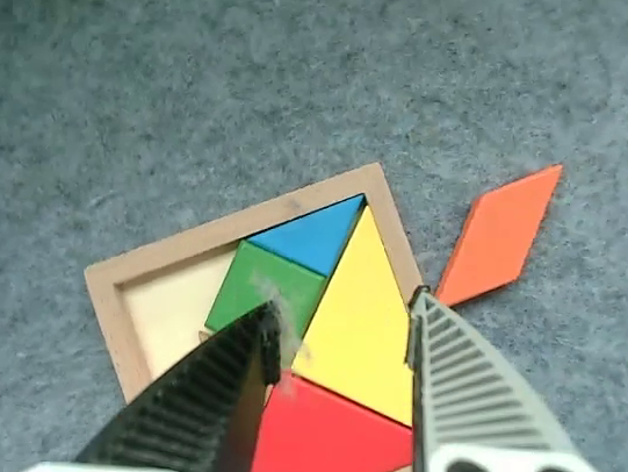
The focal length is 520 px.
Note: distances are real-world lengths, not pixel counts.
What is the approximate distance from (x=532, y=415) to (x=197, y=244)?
5.61 inches

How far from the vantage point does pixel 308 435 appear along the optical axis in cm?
19.6

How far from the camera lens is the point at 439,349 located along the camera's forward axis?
0.342 feet

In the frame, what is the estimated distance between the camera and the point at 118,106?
0.213m

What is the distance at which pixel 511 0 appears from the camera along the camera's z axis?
0.220 meters

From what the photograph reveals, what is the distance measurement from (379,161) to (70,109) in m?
0.127

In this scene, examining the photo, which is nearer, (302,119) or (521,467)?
(521,467)

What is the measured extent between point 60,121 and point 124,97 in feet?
0.090

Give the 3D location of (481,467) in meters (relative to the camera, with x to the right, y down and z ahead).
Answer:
(0.024, 0.033, 0.075)

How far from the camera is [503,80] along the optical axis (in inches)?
8.56

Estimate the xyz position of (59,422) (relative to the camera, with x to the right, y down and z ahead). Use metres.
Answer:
(-0.099, 0.073, 0.204)

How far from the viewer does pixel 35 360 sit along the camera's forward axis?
0.205 m

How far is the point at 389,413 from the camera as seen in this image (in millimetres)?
197

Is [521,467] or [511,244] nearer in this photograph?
[521,467]

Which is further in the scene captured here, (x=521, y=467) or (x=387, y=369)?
(x=387, y=369)

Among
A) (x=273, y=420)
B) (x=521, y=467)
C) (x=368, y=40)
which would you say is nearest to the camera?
(x=521, y=467)

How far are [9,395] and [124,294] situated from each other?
60 mm

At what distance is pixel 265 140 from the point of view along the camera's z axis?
213mm

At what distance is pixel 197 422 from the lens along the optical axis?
0.295 ft

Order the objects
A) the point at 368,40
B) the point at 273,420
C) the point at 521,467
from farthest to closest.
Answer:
the point at 368,40, the point at 273,420, the point at 521,467

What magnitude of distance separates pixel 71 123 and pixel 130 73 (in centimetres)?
3.1

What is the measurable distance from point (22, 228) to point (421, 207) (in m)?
0.160

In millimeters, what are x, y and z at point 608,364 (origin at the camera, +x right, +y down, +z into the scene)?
(117, 51, 209)
